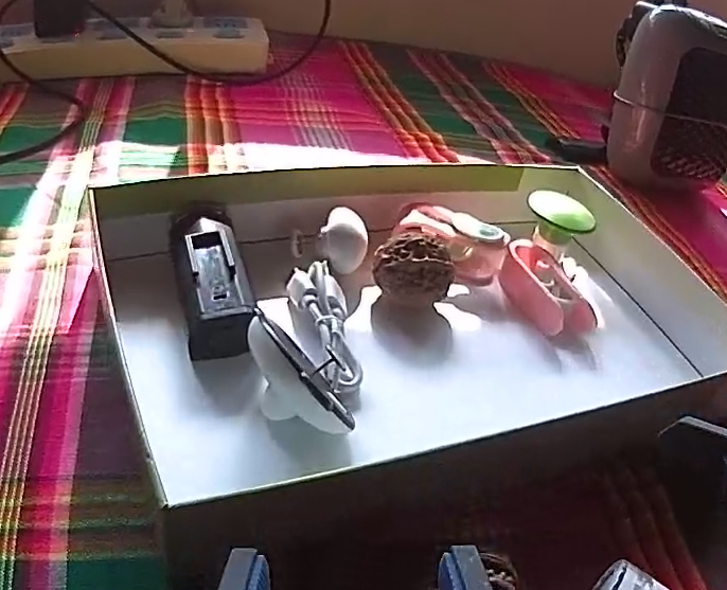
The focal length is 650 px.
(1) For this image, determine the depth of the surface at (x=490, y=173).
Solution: roughly 31.2 centimetres
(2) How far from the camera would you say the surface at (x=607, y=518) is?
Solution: roughly 19.9 centimetres
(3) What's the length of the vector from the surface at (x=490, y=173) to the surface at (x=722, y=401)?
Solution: roughly 15.1 centimetres
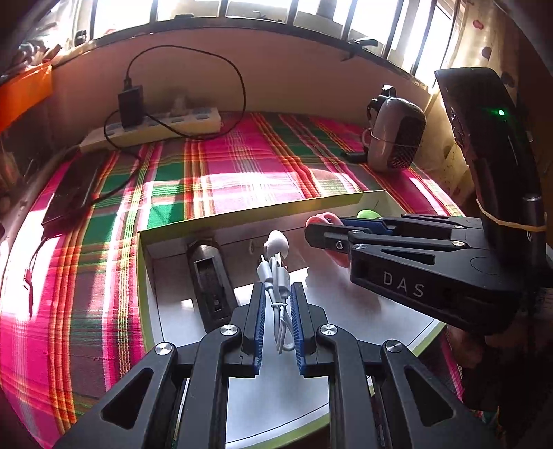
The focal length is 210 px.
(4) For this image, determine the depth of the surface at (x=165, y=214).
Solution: roughly 18.4 centimetres
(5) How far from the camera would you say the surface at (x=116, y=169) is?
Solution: roughly 22.2 centimetres
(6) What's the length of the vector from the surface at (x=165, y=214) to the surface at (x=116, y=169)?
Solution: roughly 13.8 centimetres
